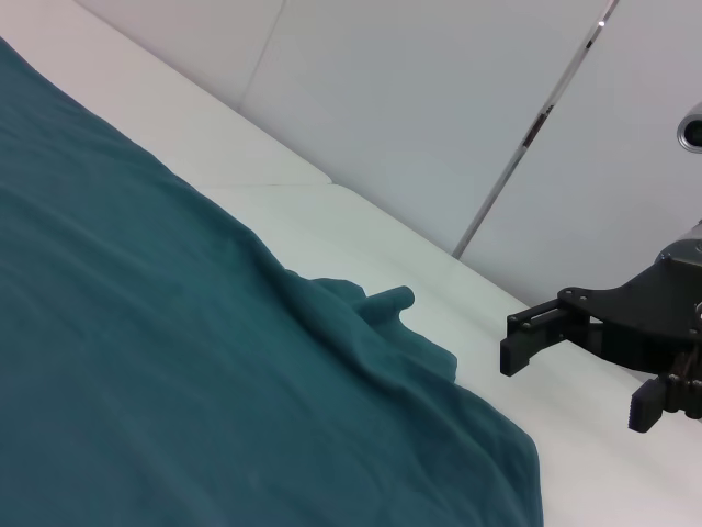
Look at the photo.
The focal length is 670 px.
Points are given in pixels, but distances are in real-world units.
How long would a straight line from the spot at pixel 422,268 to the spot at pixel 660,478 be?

They're about 313 mm apart.

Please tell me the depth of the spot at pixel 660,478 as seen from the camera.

The depth is 562 mm.

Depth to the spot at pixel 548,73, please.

About 759 mm.

